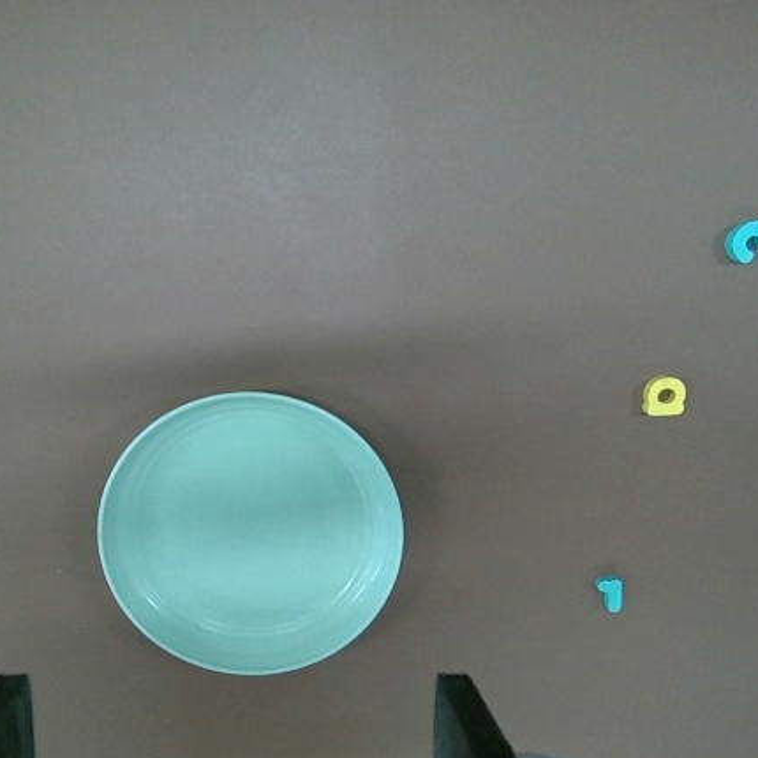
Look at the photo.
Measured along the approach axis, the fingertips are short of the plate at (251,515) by 29.5 cm.
